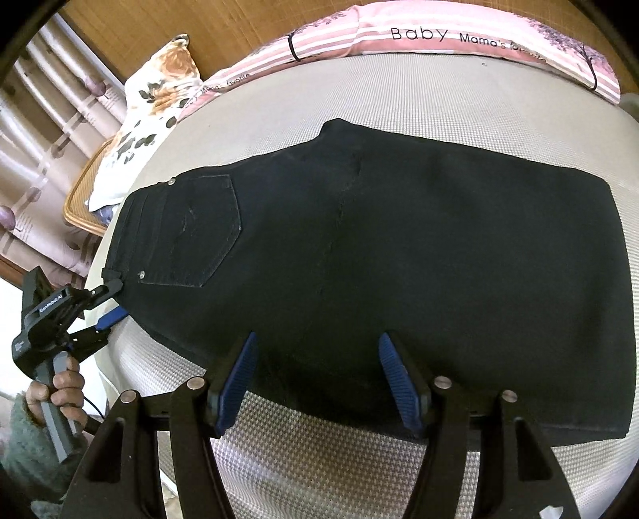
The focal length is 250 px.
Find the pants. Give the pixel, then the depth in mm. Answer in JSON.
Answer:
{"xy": [399, 260], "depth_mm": 148}

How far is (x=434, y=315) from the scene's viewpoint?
0.418ft

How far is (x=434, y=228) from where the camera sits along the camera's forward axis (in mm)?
147

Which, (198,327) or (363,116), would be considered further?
(363,116)

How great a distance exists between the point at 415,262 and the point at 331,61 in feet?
1.373

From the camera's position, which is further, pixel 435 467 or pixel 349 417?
pixel 349 417

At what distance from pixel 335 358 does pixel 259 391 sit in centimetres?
5.6

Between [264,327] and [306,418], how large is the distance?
2.62 inches

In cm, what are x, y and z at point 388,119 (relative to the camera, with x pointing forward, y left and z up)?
(21.0, -7.2, 15.4)

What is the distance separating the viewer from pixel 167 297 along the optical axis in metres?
0.202

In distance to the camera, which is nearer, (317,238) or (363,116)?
(317,238)

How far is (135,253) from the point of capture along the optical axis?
0.760ft

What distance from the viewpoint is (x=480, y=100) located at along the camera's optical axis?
0.181 meters

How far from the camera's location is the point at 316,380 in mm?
134

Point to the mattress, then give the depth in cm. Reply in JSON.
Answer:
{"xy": [399, 471], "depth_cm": 9.6}

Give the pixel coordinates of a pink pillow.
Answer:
[459,40]

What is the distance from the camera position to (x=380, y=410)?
0.114m

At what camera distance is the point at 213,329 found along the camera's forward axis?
0.564 feet

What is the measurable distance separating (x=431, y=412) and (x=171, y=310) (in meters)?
0.214

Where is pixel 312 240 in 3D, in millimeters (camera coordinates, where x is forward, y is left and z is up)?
(176, 4, 22)
